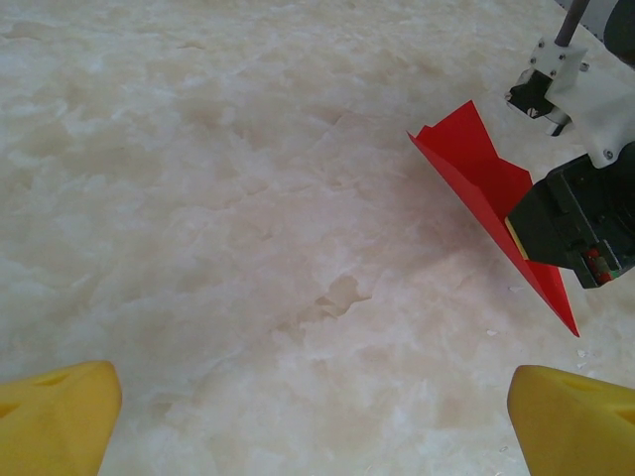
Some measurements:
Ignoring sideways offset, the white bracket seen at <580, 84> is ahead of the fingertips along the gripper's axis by 172mm.
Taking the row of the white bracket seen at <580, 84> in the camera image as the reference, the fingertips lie below it.
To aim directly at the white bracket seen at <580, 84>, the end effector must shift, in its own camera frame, up.
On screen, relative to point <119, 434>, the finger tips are higher.
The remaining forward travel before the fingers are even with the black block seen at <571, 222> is 134mm.
